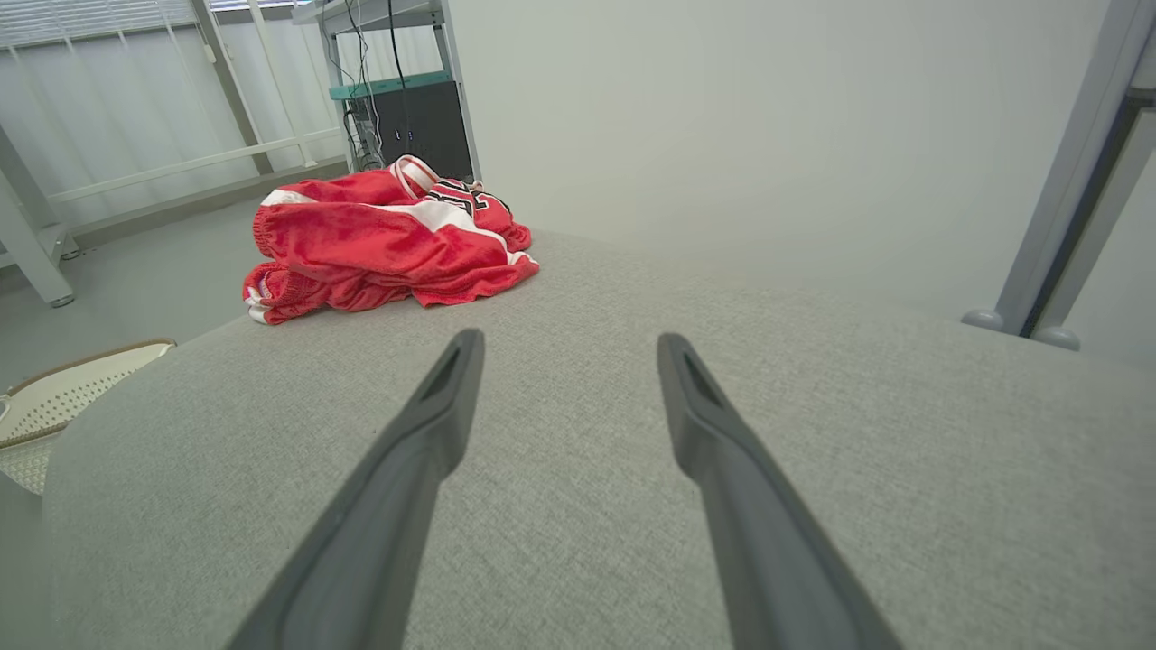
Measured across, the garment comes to 12.1 cm.
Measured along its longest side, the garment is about 22.2 cm.
